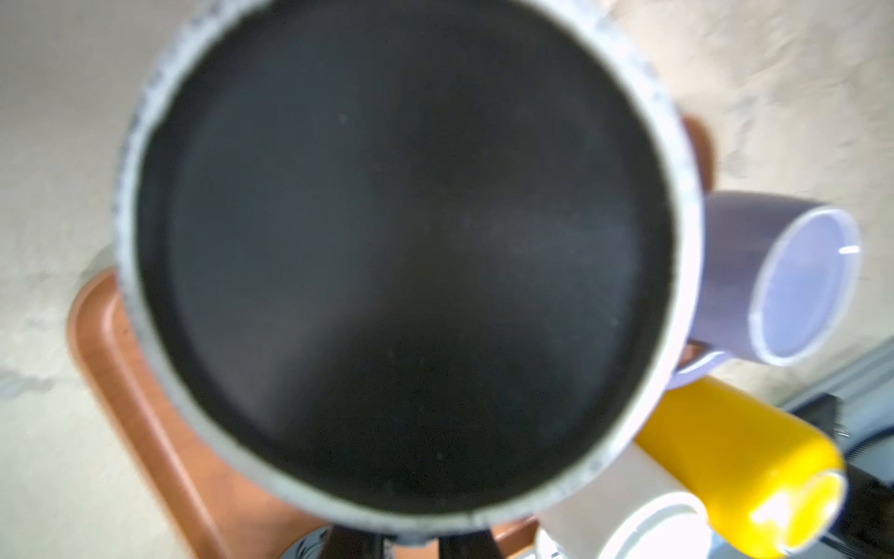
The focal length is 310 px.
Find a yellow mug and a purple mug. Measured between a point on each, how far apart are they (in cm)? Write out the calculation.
Yellow mug: pixel (761, 466), depth ≈ 16.8 cm
Purple mug: pixel (780, 272), depth ≈ 14.2 cm
Gap in the image plane ≈ 9.9 cm
Depth gap = 16.8 - 14.2 = 2.6 cm
Straight-line distance = sqrt(gap in the image plane^2 + depth gap^2) = sqrt(9.9^2 + 2.6^2) = 10.2 cm
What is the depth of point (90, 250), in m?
0.142
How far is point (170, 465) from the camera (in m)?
0.165
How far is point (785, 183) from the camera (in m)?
0.264
